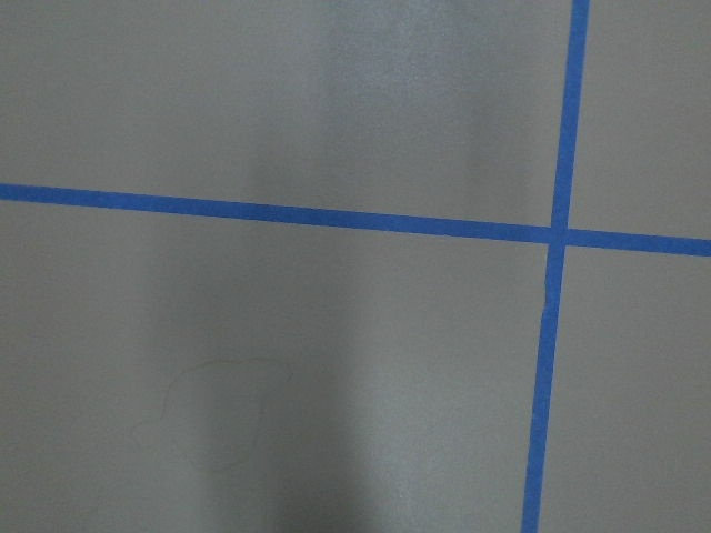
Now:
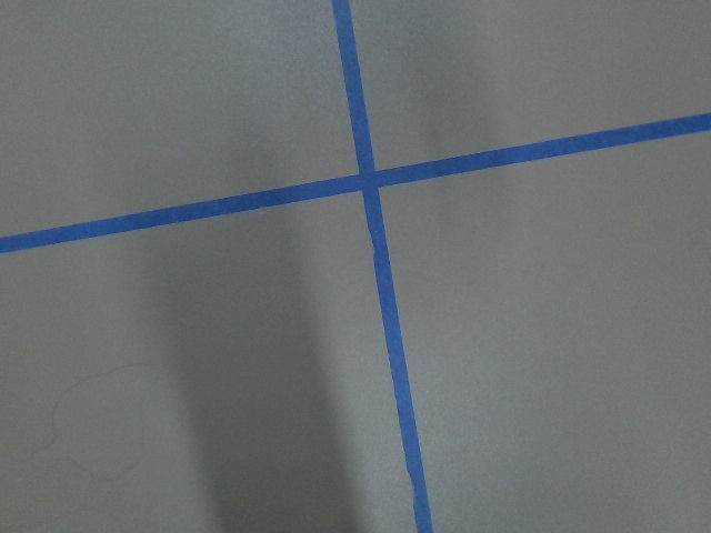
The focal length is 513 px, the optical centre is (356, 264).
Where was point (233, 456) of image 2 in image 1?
[346, 475]
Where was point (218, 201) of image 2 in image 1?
[402, 217]
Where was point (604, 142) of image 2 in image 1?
out of view
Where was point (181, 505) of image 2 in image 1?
[278, 512]
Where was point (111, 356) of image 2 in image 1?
[249, 344]
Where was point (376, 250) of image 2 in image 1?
[547, 305]
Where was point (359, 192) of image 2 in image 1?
[545, 245]
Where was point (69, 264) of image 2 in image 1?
[233, 241]
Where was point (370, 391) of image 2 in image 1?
[503, 443]
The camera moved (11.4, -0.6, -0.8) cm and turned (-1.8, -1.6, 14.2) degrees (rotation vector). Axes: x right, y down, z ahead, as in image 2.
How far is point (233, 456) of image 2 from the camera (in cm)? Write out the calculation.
Same point in image 1: (346, 475)
Lens distortion: small
Corrected for the turn = (346, 475) rotated by (1.8, 1.6, -14.2) degrees = (410, 451)
Disparity in x = 410 - 233 = 177 px
Pixels from centre = 410 - 356 = 54 px
Depth = (focal length * move right - pixels from centre * move ahead) / disparity = (513 * 11.4 - 54 * (-0.8)) / 177 = (5848.2 - (-43.2)) / 177 = 5891.4 / 177 = 33.3 cm
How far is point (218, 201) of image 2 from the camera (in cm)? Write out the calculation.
Same point in image 1: (402, 217)
Lens distortion: small
Corrected for the turn = (402, 217) rotated by (1.8, 1.6, -14.2) degrees = (402, 189)
Disparity in x = 402 - 218 = 184 px
Pixels from centre = 402 - 356 = 46 px
Depth = (focal length * move right - pixels from centre * move ahead) / disparity = (513 * 11.4 - 46 * (-0.8)) / 184 = (5848.2 - (-36.8)) / 184 = 5885 / 184 = 32.0 cm
